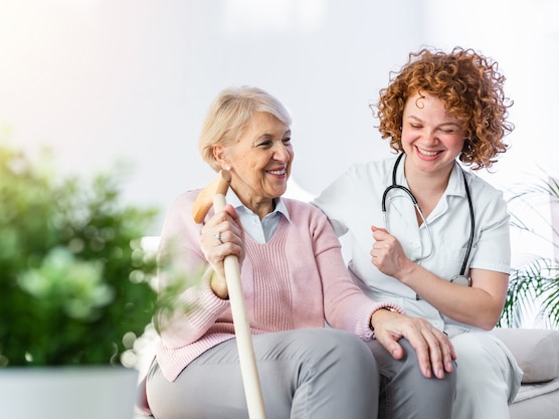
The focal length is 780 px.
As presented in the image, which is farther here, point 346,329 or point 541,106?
point 541,106

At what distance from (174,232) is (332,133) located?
99.0 inches

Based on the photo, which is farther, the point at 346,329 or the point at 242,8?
the point at 242,8

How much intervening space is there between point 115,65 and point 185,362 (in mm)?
1840

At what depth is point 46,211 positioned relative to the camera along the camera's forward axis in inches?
22.4

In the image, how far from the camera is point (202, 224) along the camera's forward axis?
70.2 inches

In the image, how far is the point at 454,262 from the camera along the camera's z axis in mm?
2005

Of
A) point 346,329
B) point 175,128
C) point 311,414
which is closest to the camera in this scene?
point 311,414

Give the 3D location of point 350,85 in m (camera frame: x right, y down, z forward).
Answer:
(0.40, -0.69, 4.33)

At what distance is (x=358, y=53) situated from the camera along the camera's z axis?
14.5 ft

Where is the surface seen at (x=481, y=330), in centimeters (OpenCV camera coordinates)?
(52, 31, 199)

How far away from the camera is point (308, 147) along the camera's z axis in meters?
4.03

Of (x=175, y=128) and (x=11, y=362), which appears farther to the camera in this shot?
(x=175, y=128)

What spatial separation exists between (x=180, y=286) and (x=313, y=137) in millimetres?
3493

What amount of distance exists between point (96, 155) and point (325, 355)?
1851 millimetres

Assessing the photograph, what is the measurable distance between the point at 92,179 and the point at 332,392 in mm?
948

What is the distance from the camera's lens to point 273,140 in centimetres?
193

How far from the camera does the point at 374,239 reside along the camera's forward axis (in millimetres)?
2026

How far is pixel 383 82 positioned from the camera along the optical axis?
4546mm

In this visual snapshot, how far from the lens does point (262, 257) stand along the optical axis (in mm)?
1827

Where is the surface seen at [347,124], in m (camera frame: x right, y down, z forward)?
(0.37, -0.47, 4.28)

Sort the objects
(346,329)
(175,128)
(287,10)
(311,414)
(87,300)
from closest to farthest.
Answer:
(87,300)
(311,414)
(346,329)
(175,128)
(287,10)

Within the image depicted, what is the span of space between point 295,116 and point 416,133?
200cm
